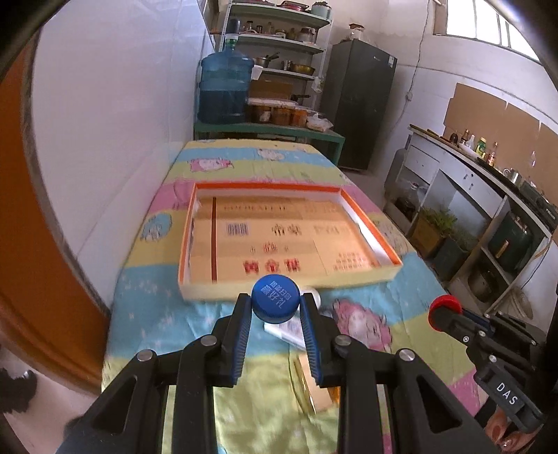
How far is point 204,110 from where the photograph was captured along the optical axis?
0.881 metres

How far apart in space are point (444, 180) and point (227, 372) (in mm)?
1598

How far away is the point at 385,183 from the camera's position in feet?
5.981

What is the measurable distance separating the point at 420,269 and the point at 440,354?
0.560 feet

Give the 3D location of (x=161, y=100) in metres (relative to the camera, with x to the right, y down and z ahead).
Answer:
(-0.258, -0.322, 0.352)

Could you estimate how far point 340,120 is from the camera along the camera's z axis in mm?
1813

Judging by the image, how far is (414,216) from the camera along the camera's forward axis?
50.31 inches

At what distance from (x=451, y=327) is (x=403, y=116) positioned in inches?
96.40

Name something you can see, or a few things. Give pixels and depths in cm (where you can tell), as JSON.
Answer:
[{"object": "gold box", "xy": [314, 388]}, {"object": "blue bottle cap", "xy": [276, 296], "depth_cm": 11.9}, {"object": "red cap", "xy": [445, 303], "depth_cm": 12.3}, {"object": "water jug", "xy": [225, 93]}, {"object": "orange-rimmed cardboard box", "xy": [363, 278], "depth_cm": 26.7}]

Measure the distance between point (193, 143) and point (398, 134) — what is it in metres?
2.137

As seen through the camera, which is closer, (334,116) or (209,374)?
(209,374)

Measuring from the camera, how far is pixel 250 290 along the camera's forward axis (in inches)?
8.95

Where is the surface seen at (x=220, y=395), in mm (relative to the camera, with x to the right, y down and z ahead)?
(-50, 136, 153)

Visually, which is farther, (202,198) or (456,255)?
(456,255)

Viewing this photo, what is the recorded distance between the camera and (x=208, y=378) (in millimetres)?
63

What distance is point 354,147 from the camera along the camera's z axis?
2053mm

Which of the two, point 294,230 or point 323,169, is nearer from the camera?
point 294,230

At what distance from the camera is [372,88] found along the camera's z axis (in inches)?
62.15
